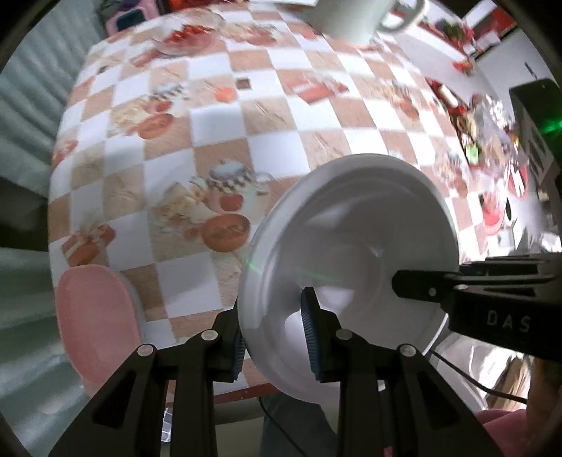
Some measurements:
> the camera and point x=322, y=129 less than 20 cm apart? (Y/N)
N
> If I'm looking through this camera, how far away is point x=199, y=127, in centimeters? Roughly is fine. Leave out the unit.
23
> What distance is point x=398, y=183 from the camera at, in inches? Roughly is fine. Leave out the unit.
4
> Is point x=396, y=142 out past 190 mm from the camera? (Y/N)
Y
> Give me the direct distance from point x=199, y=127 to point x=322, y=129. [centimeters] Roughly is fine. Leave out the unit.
16
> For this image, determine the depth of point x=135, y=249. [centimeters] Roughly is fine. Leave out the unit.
21
